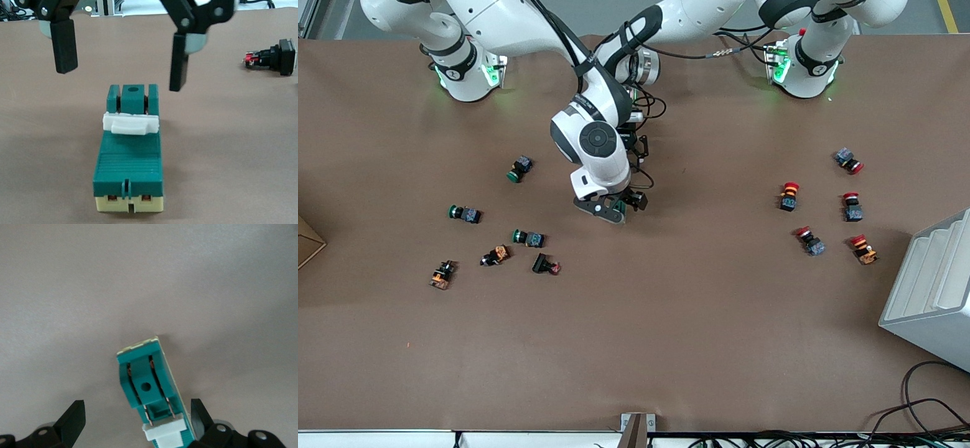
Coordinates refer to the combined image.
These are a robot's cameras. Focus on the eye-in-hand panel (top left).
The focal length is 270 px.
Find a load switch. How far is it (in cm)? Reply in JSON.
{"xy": [129, 156], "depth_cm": 17.8}
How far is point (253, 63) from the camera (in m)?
0.362
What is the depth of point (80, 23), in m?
0.615
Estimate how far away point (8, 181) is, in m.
0.207
